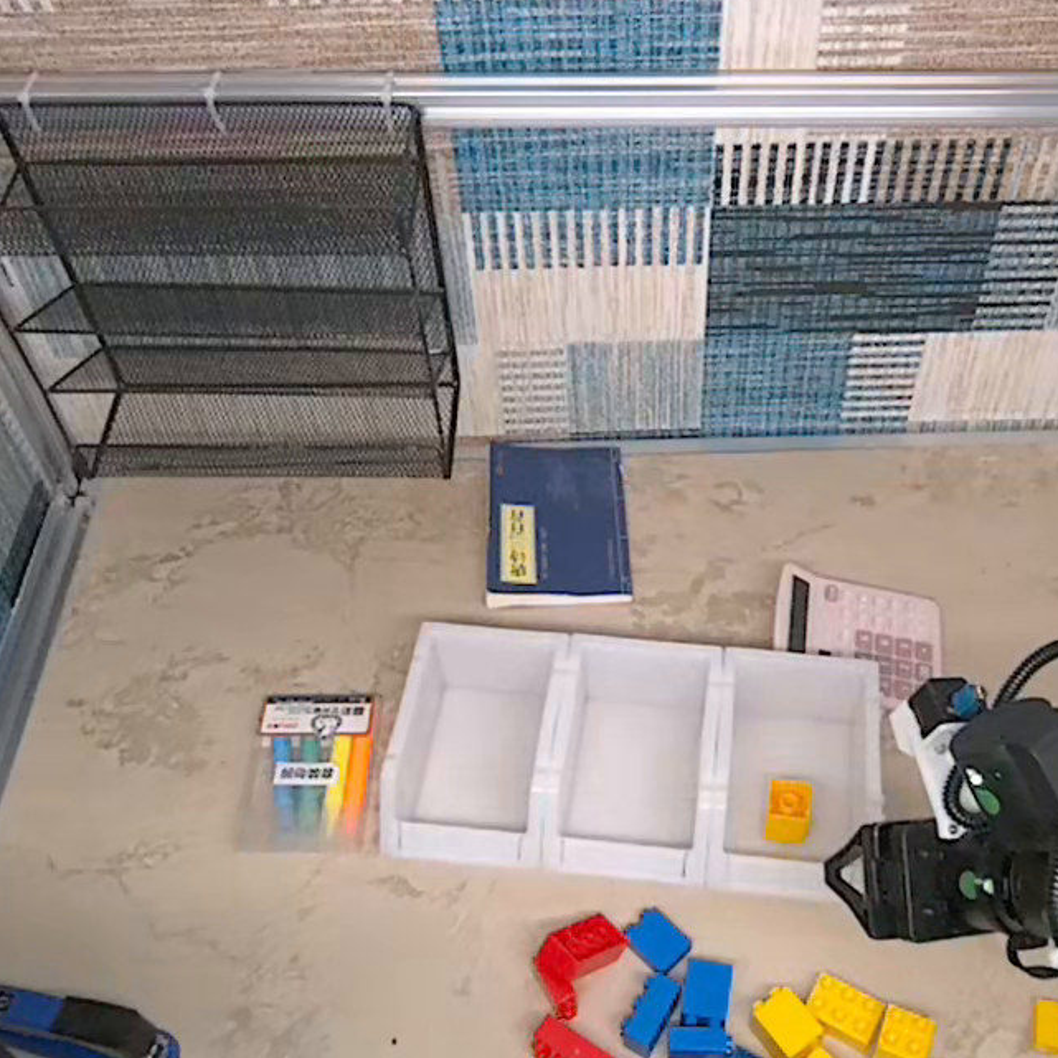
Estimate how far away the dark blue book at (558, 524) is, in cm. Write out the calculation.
True span: about 12.7 cm
Endpoints: (489, 524), (628, 524)
Span in the image = 628 - 489 = 139 px
Focal length: about 1250 px
Depth = focal length * true span / span in the image = 1250 * 12.7 / 139 = 114.2 cm
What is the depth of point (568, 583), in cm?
112.5
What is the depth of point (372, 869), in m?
0.951
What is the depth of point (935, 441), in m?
1.255
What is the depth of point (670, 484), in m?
1.199
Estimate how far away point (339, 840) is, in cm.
95.8
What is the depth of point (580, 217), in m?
1.076
